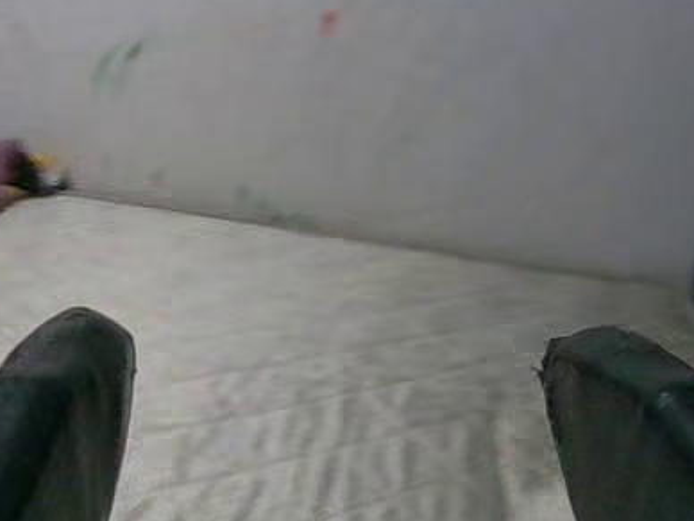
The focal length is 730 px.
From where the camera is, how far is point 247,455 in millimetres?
767

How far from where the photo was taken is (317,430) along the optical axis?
0.824m

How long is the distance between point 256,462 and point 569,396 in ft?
2.289

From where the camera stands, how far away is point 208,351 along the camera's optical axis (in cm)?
96.6

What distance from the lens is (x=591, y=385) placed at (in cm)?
9.0

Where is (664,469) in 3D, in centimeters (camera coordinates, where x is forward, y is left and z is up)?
(7.3, -3.1, -2.1)

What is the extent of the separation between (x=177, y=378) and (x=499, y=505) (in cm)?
41.2

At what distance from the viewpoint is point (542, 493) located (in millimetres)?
627

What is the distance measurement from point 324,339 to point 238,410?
0.729ft

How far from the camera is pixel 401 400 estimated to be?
35.42 inches

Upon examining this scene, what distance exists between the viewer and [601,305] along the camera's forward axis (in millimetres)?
1225

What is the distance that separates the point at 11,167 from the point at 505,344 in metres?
1.029

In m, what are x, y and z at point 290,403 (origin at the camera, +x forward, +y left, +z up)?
(0.869, 0.069, -0.173)

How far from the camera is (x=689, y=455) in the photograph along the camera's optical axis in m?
0.070

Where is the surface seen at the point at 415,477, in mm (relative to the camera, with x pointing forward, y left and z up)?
(764, -72, -229)

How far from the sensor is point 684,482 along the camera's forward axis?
0.069m

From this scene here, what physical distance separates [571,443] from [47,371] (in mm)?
67
